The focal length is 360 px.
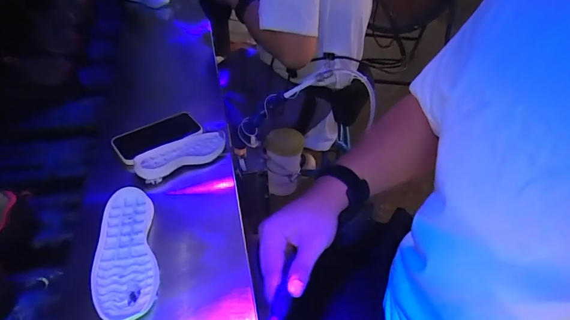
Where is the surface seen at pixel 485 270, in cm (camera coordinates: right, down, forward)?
(16.7, 9.2, 29.7)

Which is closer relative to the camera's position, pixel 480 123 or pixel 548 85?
pixel 548 85

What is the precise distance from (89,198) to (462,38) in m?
0.615

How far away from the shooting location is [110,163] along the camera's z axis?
25.37 inches

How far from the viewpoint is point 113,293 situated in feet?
1.479

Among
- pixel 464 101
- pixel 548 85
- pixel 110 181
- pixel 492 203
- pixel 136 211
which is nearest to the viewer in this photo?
pixel 548 85

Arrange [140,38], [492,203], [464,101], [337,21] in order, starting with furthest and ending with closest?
[140,38] → [337,21] → [464,101] → [492,203]

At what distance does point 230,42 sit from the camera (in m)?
1.255

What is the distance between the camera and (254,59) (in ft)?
3.479

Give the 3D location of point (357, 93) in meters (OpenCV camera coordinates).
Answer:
(0.185, -0.171, 0.911)

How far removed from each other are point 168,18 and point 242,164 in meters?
0.648

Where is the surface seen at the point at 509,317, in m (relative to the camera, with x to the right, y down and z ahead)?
(0.173, 0.121, 0.273)

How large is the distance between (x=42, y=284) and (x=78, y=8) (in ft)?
2.716

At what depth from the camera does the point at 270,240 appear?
0.394 meters

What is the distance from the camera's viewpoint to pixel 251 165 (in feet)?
2.329

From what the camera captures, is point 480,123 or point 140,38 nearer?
point 480,123

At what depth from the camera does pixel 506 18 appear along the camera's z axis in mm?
301

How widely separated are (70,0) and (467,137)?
1.124 metres

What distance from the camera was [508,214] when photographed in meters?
0.282

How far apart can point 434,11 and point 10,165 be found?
1.753 m

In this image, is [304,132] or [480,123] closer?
[480,123]

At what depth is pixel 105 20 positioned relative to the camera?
102.5 cm

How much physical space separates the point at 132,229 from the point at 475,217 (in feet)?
1.448
